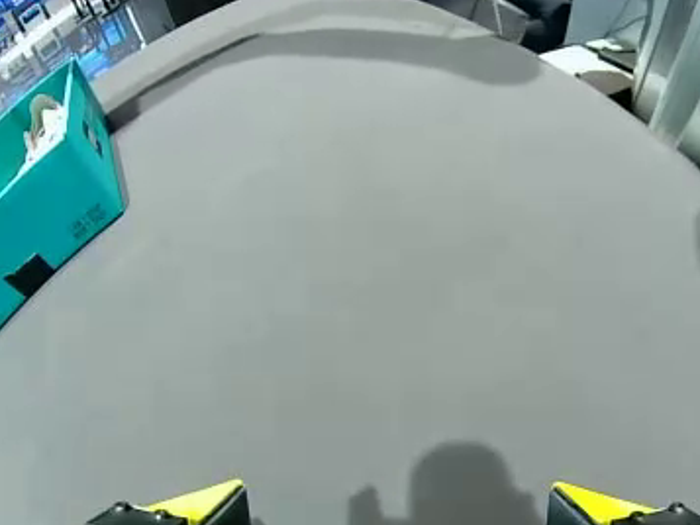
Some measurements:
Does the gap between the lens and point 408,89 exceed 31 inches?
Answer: No.
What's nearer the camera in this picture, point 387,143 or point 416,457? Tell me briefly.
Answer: Of the two, point 387,143 and point 416,457, the one nearest the camera is point 416,457.
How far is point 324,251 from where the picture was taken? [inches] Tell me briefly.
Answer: Measured from the camera, point 324,251 is 14.9 inches away.
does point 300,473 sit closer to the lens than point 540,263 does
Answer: Yes.
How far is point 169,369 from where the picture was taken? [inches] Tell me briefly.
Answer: Relative to the camera, point 169,369 sits at a depth of 13.4 inches.
